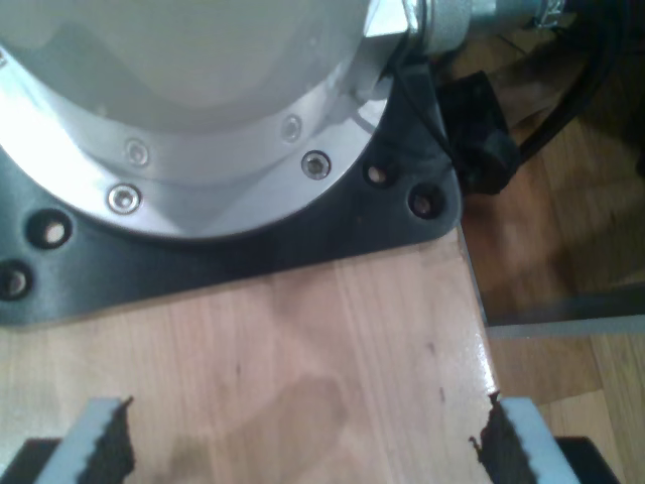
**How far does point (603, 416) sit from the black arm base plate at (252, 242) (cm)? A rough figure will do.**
Approximately 97 centimeters.

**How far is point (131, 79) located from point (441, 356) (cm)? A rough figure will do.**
About 14 centimeters apart.

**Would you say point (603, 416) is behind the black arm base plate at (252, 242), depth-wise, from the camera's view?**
yes

